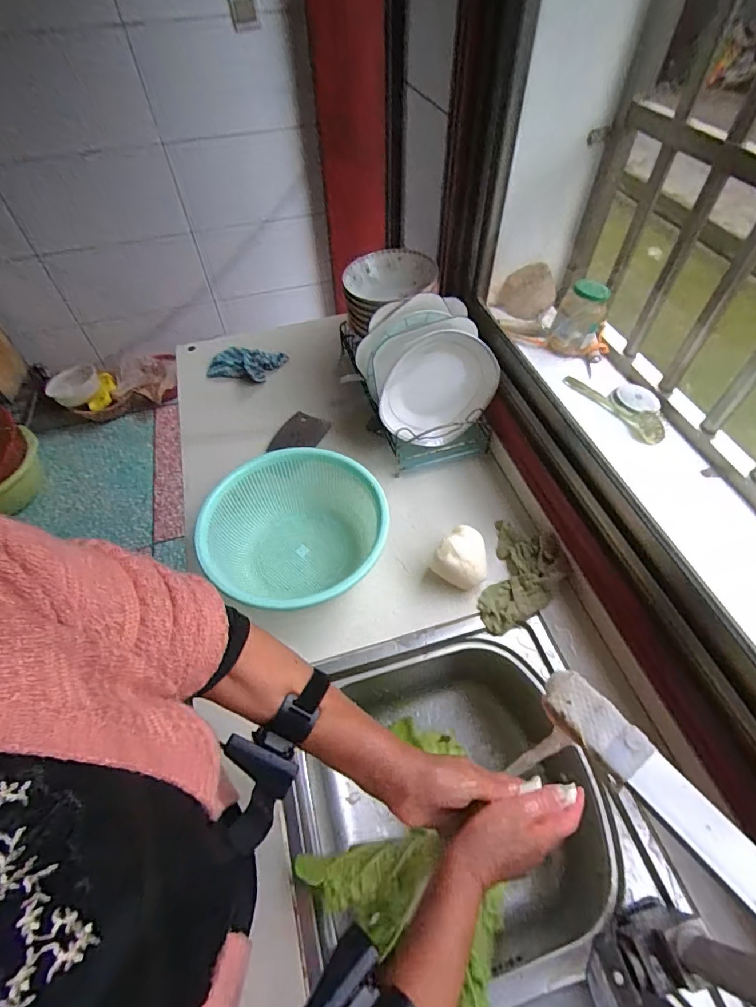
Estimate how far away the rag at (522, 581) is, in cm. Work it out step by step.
Opposite edges: (521, 532), (497, 636)
Actual span ~ 16.8 cm
Span in pixels = sqrt((521 - 497)**2 + (636 - 532)**2) = 107 px
Focal length ~ 460 px
Distance = focal length * actual span / span in pixels = 460 * 16.8 / 107 = 72.2 cm
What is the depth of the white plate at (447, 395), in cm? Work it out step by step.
Opposite edges: (477, 338), (401, 440)
Actual span ~ 21.8 cm
Span in pixels = sqrt((477 - 401)**2 + (440 - 338)**2) = 127 px
Distance = focal length * actual span / span in pixels = 460 * 21.8 / 127 = 79.0 cm
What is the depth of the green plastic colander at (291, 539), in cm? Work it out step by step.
Opposite edges: (194, 528), (389, 528)
Actual span ~ 30.7 cm
Span in pixels = 389 - 194 = 195 px
Distance = focal length * actual span / span in pixels = 460 * 30.7 / 195 = 72.4 cm
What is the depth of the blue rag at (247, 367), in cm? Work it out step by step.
Opposite edges: (211, 359), (281, 367)
Actual span ~ 16.0 cm
Span in pixels = sqrt((281 - 211)**2 + (367 - 359)**2) = 70 px
Distance = focal length * actual span / span in pixels = 460 * 16.0 / 70 = 105.1 cm
